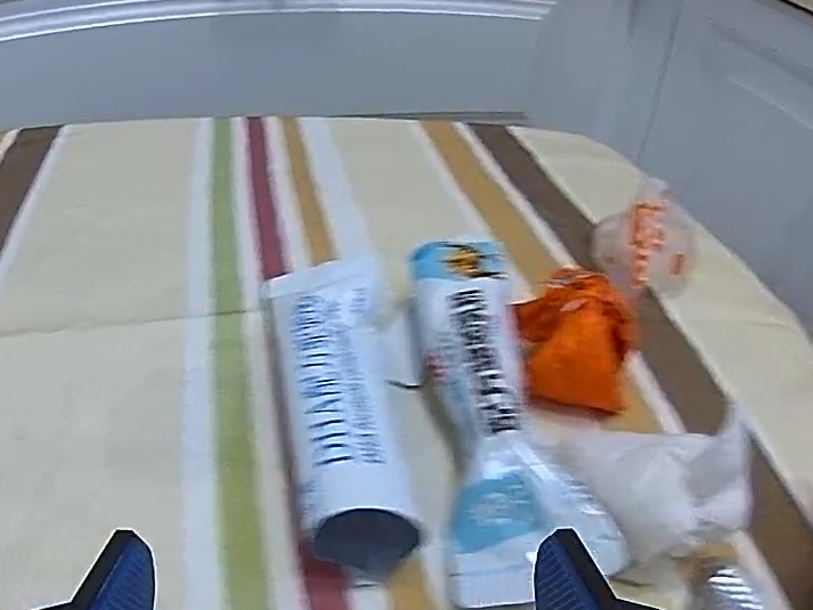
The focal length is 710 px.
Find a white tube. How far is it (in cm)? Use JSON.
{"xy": [359, 523], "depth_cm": 16.1}
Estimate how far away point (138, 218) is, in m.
0.31
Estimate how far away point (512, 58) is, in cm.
70.1
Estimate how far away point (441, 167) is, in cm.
37.9
